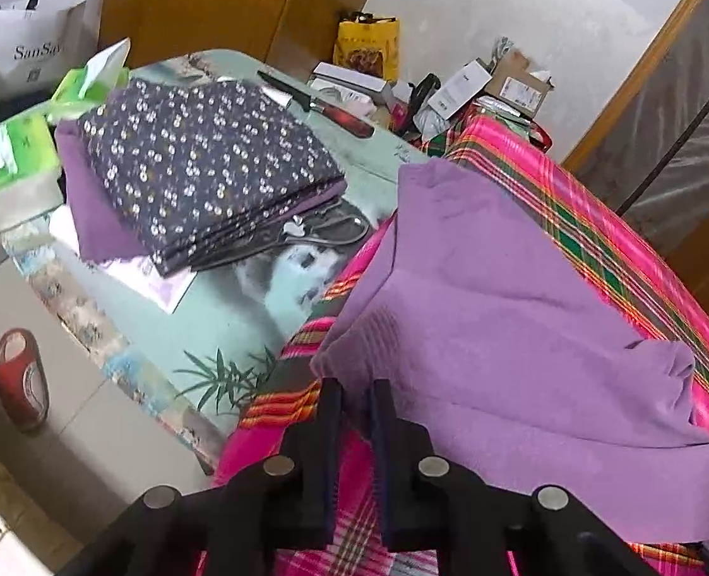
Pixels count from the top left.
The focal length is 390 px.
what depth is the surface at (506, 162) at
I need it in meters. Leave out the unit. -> 0.467
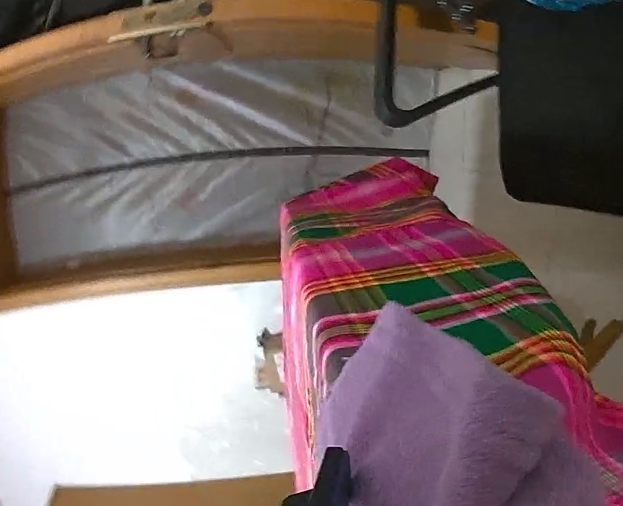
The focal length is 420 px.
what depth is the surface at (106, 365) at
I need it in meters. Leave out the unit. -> 1.581
